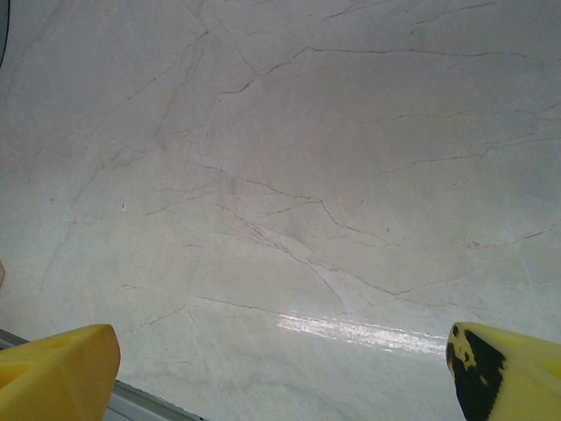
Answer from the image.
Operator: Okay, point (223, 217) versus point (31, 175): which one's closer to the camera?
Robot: Point (223, 217).
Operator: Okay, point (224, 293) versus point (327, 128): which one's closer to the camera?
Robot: Point (327, 128).
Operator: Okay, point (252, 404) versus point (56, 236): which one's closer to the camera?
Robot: Point (252, 404).
